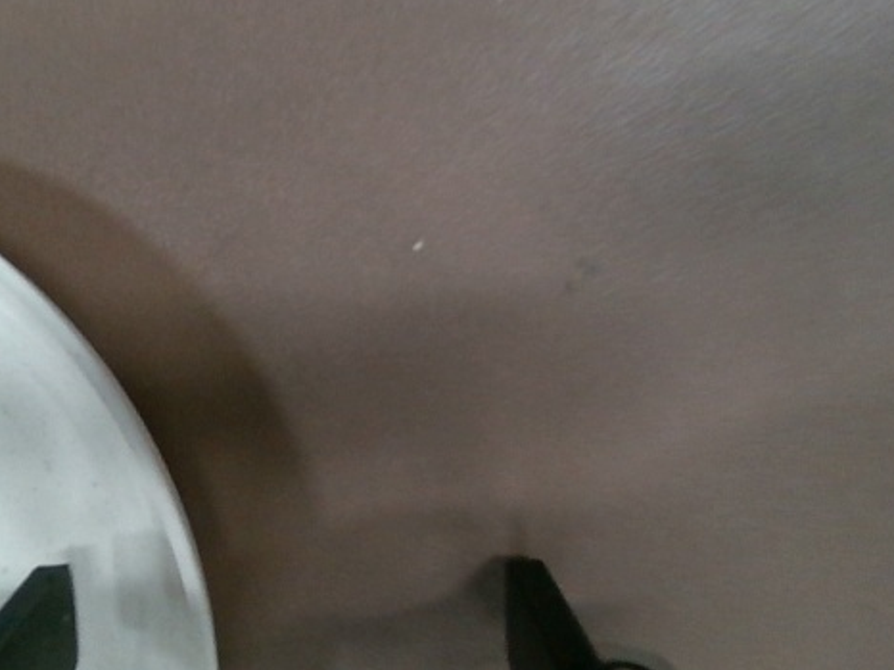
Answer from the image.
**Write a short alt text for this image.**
Blurry wrist-camera view of a tabletop

**Which way is the plate near [12, 421] from the hand, and how far along each of the hand's axes? No need to be exact.**
left 2 inches; up 1 inch; back 0 inches

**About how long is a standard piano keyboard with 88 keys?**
It is about 1.2 metres long, or roughly four feet.

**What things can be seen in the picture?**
A brown surface with a tiny white speck, part of a white round plate-like object, and two dark gripper fingertips at the bottom edge.

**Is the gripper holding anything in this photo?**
No, there is nothing between the gripper's fingers except the view of the brown surface and part of a pale round object.

